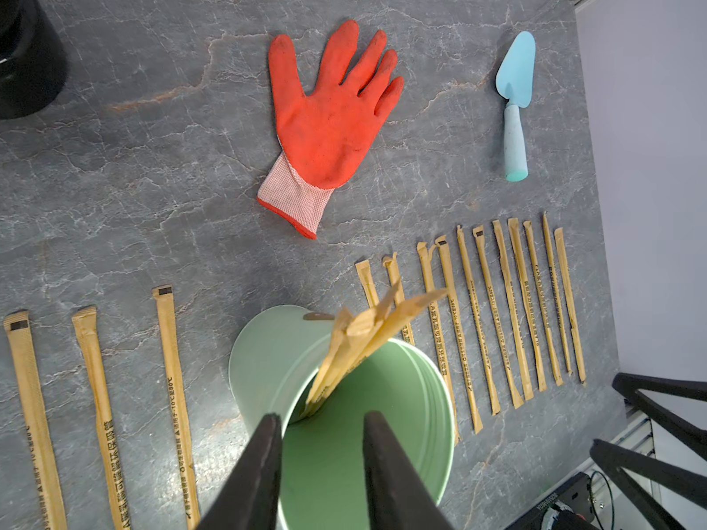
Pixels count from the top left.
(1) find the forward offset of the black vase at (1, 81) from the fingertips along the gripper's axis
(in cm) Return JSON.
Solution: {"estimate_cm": 14.9}
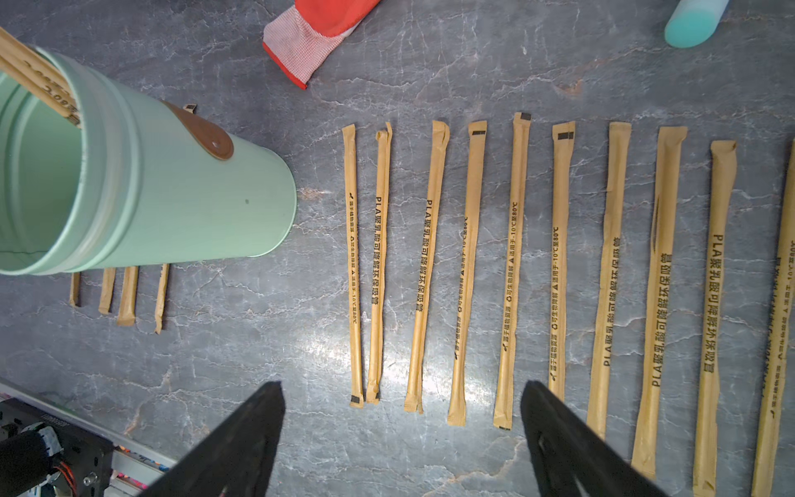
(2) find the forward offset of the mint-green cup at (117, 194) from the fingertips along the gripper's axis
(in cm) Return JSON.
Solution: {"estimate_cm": 6.6}
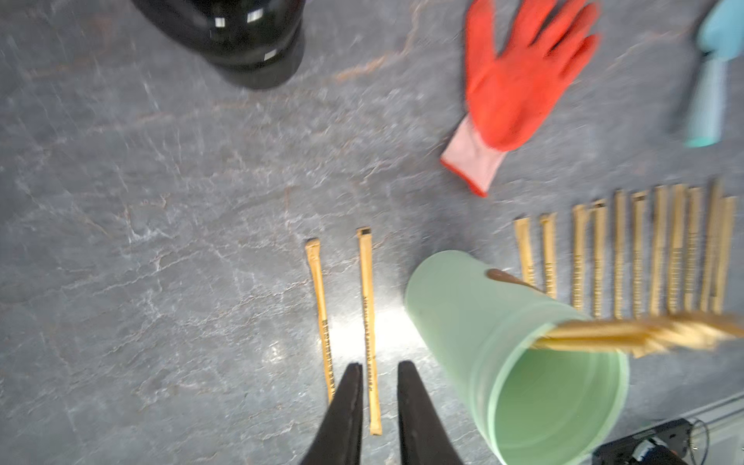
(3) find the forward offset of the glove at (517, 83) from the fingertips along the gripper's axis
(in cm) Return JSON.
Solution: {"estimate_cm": 25.3}
